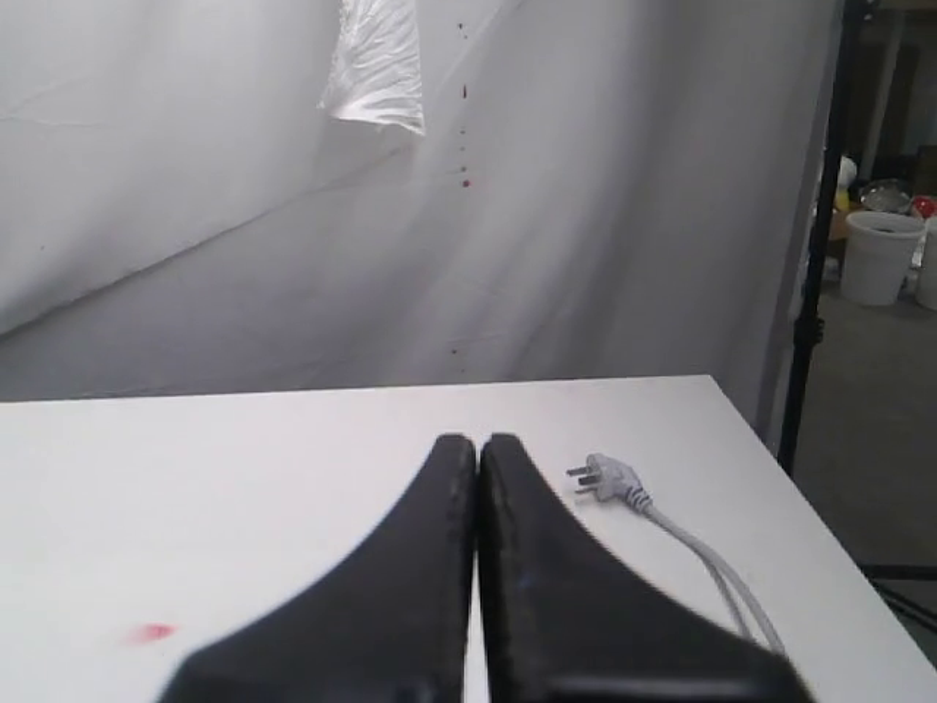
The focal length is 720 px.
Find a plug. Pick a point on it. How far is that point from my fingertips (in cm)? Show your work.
Where the fingertips would meet: at (476, 524), depth ≈ 12.0 cm
Plug: at (606, 476), depth ≈ 56.0 cm
Forward = object depth - fingertip depth = 56.0 - 12.0 = 44.0 cm
Right of the fingertips ≈ 10.7 cm
Down from the fingertips ≈ 8.7 cm
Distance = √(forward² + right² + down²) = √(44.0² + 10.7² + 8.7²) = 46.1 cm
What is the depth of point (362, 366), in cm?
102.7
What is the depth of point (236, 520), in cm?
54.8
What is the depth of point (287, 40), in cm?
83.0
